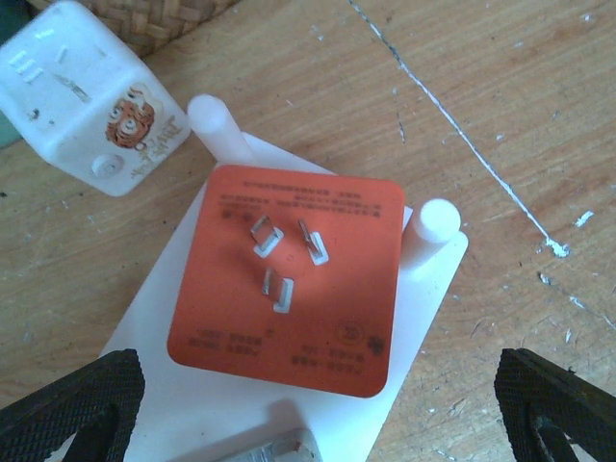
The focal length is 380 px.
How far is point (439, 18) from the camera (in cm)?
20.4
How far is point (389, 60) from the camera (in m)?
0.201
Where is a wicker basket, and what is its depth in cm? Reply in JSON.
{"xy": [146, 24], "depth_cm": 19.5}
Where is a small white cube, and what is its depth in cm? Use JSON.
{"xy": [87, 103], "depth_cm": 14.7}
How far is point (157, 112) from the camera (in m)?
0.171
